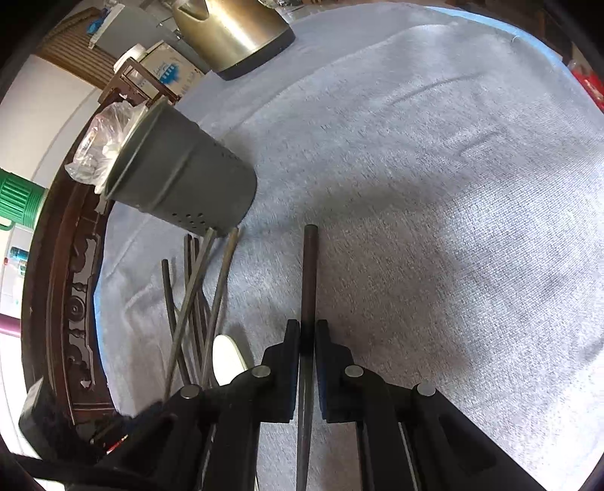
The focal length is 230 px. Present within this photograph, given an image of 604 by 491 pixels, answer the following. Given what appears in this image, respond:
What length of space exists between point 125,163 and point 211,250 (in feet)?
0.323

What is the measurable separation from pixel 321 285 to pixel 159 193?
0.112m

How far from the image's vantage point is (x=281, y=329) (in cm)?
13.3

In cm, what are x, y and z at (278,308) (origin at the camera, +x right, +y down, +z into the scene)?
(-1.6, 2.5, 13.7)

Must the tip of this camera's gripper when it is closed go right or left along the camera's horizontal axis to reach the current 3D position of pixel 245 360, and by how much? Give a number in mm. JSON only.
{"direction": "left", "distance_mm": 40}

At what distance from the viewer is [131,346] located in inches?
8.22

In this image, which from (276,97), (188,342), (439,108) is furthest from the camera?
(276,97)

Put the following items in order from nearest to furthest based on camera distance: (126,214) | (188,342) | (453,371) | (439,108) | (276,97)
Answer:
(453,371) → (439,108) → (188,342) → (276,97) → (126,214)

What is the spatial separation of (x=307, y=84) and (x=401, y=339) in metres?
0.237

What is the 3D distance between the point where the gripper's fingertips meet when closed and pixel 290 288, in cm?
2.6

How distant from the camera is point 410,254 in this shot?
0.363ft

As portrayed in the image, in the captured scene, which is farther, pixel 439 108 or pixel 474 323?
pixel 439 108

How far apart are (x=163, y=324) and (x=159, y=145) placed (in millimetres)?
156

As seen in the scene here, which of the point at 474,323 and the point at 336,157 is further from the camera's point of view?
the point at 336,157

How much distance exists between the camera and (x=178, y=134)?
0.110 meters

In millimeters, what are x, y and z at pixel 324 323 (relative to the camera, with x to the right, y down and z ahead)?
(10, 29, 116)

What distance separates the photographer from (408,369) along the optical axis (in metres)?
0.098

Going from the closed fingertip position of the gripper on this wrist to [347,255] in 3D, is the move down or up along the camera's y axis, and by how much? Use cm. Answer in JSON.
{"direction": "up", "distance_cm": 4.2}

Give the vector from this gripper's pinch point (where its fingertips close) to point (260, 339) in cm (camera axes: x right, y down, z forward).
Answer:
(-2.8, 0.9, 0.8)

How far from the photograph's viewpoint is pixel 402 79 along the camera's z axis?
5.26 inches

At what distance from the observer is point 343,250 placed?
12.8 centimetres

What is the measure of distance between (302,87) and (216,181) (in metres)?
0.139

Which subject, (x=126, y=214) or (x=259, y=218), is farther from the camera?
(x=126, y=214)

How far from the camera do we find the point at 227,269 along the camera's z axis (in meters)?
0.161

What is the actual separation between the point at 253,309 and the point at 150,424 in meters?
0.103

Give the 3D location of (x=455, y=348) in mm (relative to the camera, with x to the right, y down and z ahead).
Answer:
(73, 40, 90)

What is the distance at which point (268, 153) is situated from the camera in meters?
0.173
